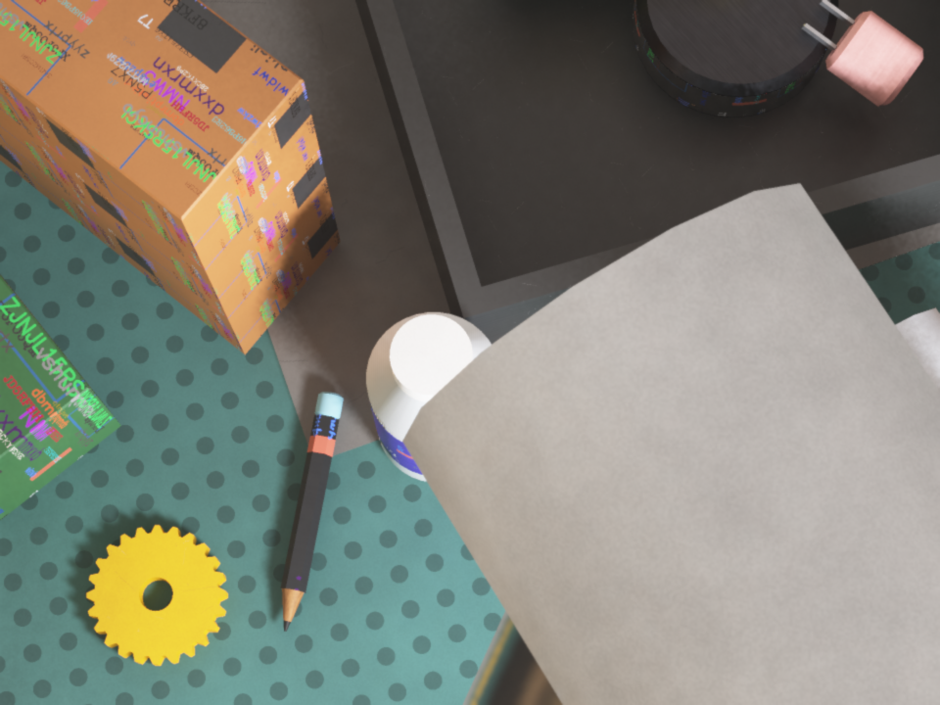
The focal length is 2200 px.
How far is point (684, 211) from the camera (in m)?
0.935
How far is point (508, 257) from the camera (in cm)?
93.1
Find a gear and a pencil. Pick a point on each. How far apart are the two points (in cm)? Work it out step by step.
Gear: at (129, 587), depth: about 89.5 cm
Pencil: at (309, 502), depth: about 90.1 cm
Offset across the image: about 8.0 cm
Depth offset = 90.1 - 89.5 = 0.6 cm
Straight-line distance = sqrt(offset across the image^2 + depth offset^2) = sqrt(8.0^2 + 0.6^2) = 8.0 cm
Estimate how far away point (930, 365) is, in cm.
78.5
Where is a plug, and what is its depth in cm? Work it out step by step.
Location: (870, 55)
Edge pixels: (837, 76), (881, 17)
Size in the image = sqrt((881 - 837)^2 + (76 - 17)^2) = 74 px
Physical size: about 3.0 cm
Depth = focal length * physical size / size in the image = 2200 * 3.0 / 74 = 89.2 cm
